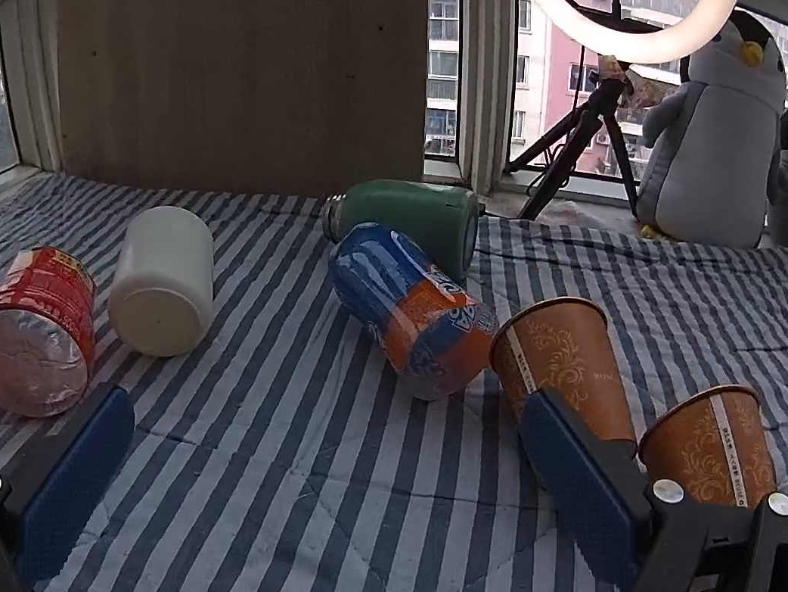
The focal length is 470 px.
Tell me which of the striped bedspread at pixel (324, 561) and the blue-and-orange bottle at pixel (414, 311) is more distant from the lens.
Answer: The blue-and-orange bottle, it's more distant.
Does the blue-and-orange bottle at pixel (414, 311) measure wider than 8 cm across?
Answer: No.
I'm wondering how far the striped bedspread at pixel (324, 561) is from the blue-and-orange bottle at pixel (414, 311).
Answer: The distance is about 13.7 cm.
